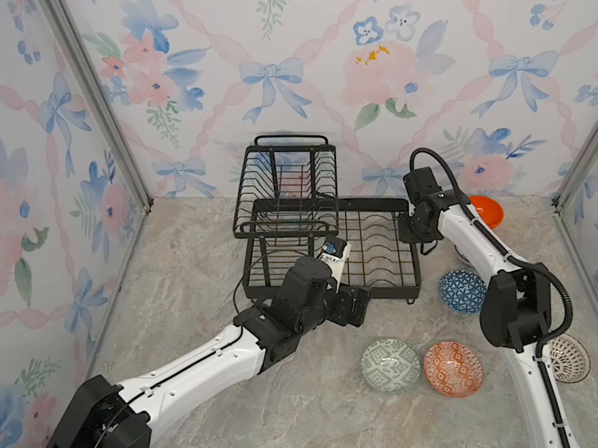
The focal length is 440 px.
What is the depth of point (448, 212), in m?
0.78
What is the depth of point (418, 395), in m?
0.89
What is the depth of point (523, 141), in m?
1.12
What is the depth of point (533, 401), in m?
0.67
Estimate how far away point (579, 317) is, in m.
1.00
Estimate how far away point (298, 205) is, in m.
0.95
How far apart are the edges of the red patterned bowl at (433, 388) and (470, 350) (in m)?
0.11
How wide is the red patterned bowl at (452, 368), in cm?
12.1
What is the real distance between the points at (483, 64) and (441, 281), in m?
0.49
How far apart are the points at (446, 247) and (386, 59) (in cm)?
48.0
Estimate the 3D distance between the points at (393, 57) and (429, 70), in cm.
9.0
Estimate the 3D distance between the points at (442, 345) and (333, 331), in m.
0.24
